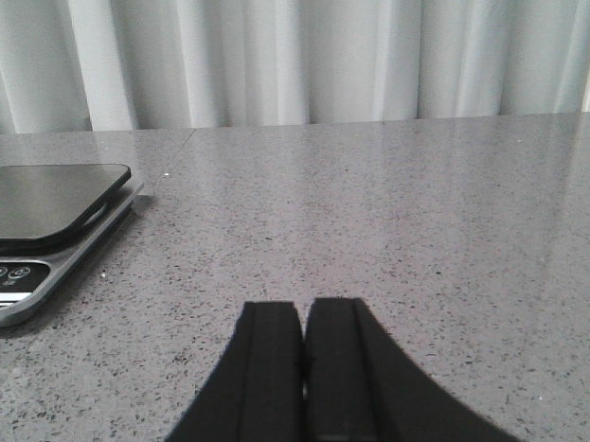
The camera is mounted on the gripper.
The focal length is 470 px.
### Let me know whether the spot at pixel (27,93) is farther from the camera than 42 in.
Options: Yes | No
No

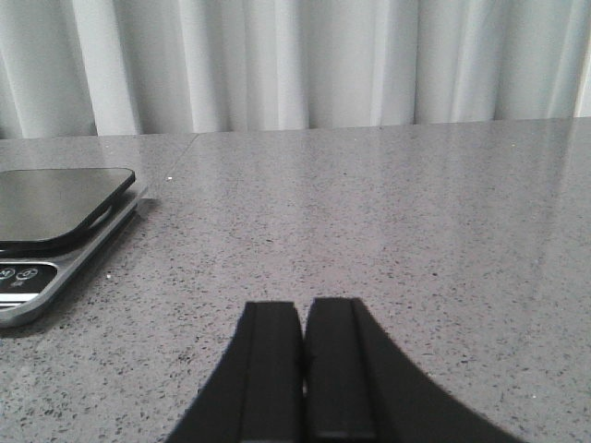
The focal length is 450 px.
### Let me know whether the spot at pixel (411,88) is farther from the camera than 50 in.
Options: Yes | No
No

